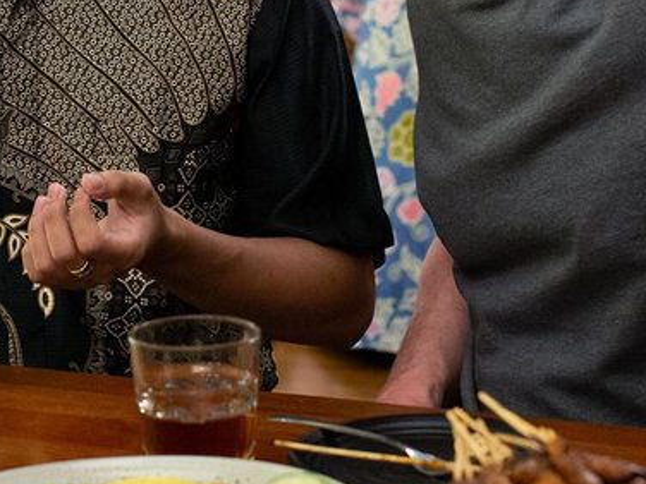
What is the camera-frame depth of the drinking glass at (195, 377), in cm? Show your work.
Edge pixels: (197, 314), (197, 456)
Actual size across the line of sight: about 10.1 cm
Size in pixels = 456 - 314 = 142 px
Focal length: about 2170 px
Depth = focal length * actual size / size in pixels = 2170 * 10.1 / 142 = 154.3 cm
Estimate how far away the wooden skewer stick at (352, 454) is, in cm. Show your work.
Edge pixels: (275, 445), (451, 467)
Actual size across the line of sight: about 12.4 cm
Size in pixels = sqrt((451 - 275)^2 + (467 - 445)^2) = 177 px
Depth = focal length * actual size / size in pixels = 2170 * 12.4 / 177 = 152.0 cm
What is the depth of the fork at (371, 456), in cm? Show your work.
Edge pixels: (276, 440), (452, 469)
Actual size across the line of sight: about 12.8 cm
Size in pixels = sqrt((452 - 276)^2 + (469 - 440)^2) = 178 px
Depth = focal length * actual size / size in pixels = 2170 * 12.8 / 178 = 156.0 cm
